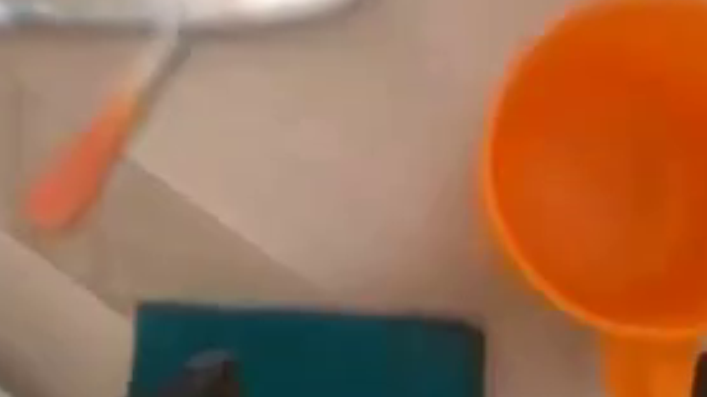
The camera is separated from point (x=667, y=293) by 0.268 m.
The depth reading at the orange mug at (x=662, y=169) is 0.282 m.
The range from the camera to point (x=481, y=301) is 0.285 m.
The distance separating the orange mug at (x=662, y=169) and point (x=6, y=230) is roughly 0.236 m.
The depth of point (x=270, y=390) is 0.280 m.
